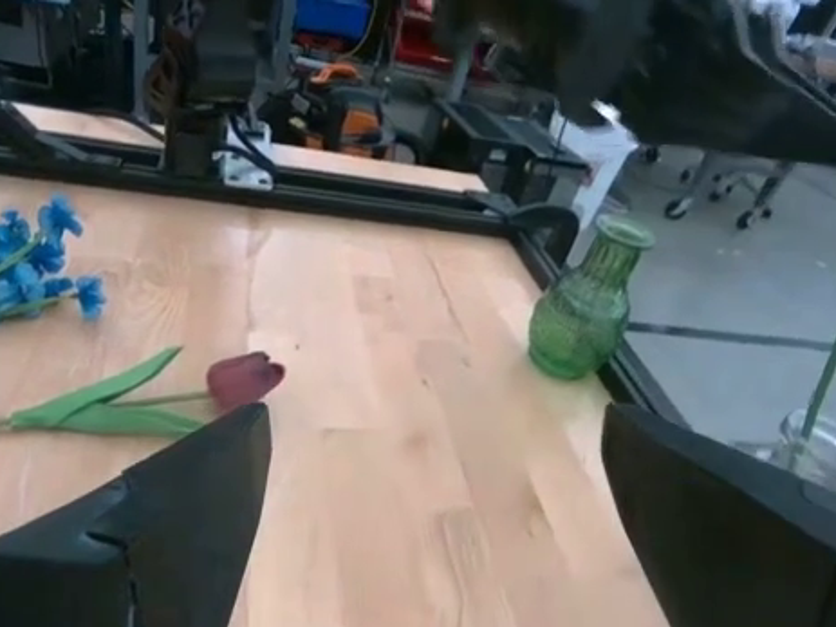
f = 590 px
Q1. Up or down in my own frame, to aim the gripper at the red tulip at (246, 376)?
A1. The gripper should go down.

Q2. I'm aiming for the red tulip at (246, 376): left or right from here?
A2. The red tulip at (246, 376)? left.

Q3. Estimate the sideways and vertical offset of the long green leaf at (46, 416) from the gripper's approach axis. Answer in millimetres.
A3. Shift 207 mm left and 110 mm down.

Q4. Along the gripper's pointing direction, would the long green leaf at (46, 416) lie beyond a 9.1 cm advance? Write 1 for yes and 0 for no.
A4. 1

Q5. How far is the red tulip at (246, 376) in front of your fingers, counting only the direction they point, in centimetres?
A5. Around 23.6 cm forward.

